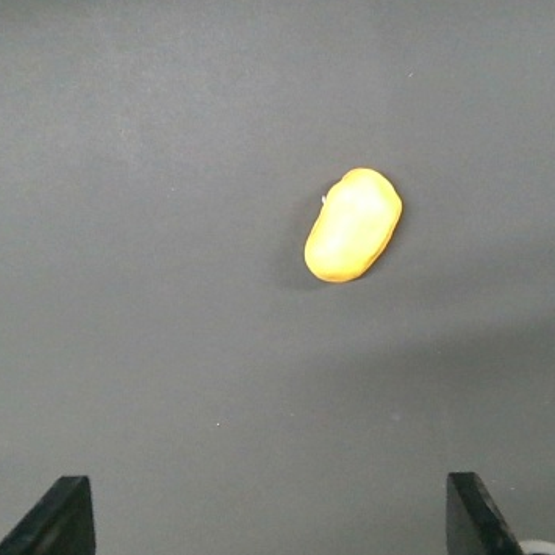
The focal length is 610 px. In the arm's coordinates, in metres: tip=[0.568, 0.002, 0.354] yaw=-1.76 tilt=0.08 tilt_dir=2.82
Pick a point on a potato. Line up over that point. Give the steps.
Potato: pixel (354, 224)
Spot straight below the gripper: (302, 285)
Offset right in the picture ≈ 0.041 m
Offset up in the picture ≈ 0.055 m
Picture right, in the arm's axes = (cos(yaw), sin(yaw)) = (cos(-1.76), sin(-1.76)) = (-0.188, -0.982)
Picture up, in the arm's axes = (-sin(yaw), cos(yaw)) = (0.982, -0.188)
Move = offset right × picture right + offset up × picture up = 0.041 × (-0.188, -0.982) + 0.055 × (0.982, -0.188) = (0.046, -0.051) m
Target = tip + move = (0.568, 0.002) + (0.046, -0.051) = (0.614, -0.049) m
Distance to move = √(0.046² + (-0.051)²) = 0.069 m
Lined up before moving (within 0.02 m)? 0.069 ≥ 0.02, so no
